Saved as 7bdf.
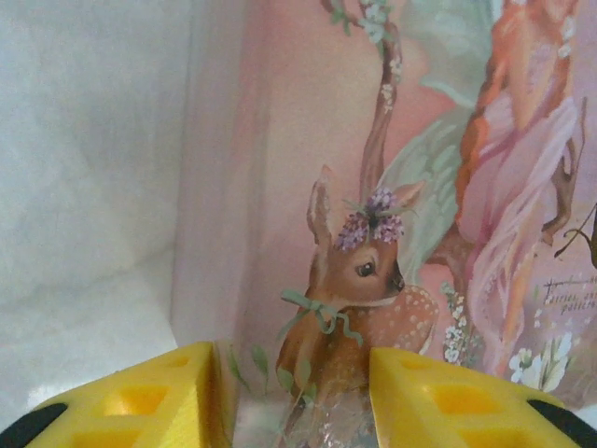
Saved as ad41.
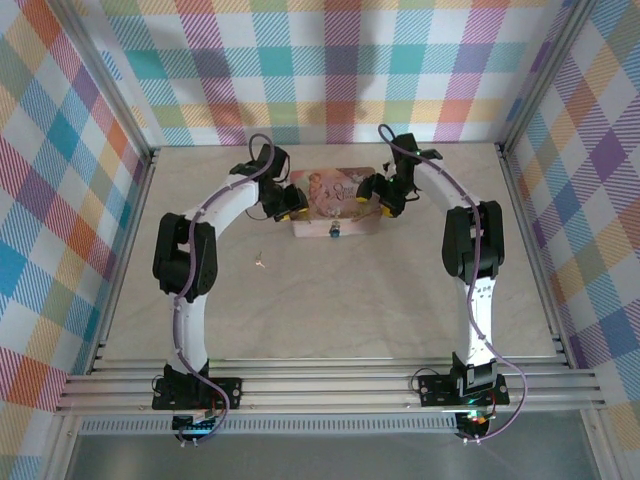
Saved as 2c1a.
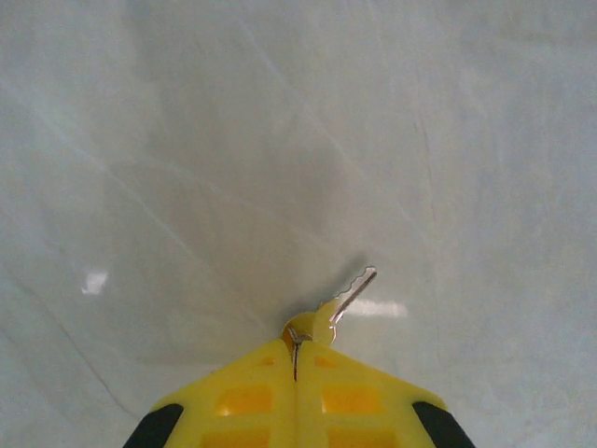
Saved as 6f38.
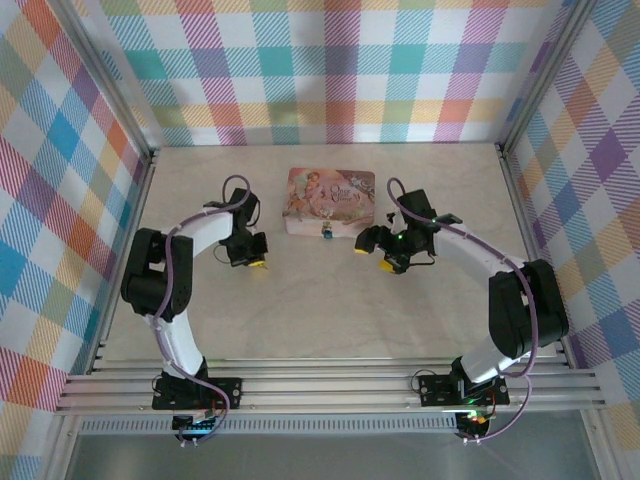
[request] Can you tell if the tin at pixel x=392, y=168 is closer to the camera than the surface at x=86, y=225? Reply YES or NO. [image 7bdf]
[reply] YES
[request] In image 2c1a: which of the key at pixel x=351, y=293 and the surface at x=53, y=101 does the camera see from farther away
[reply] key at pixel x=351, y=293
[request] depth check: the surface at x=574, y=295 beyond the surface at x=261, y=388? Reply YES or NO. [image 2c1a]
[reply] YES
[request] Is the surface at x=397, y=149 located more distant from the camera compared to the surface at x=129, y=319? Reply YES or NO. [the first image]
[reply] NO
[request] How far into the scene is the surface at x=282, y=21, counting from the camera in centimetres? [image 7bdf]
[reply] 7.8
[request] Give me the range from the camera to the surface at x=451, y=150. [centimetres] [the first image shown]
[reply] 9.3
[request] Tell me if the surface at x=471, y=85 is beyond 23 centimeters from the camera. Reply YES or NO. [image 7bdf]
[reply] NO
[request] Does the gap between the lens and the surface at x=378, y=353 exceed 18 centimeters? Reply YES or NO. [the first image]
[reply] NO
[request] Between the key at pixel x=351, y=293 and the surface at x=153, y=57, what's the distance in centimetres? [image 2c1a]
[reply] 6.8
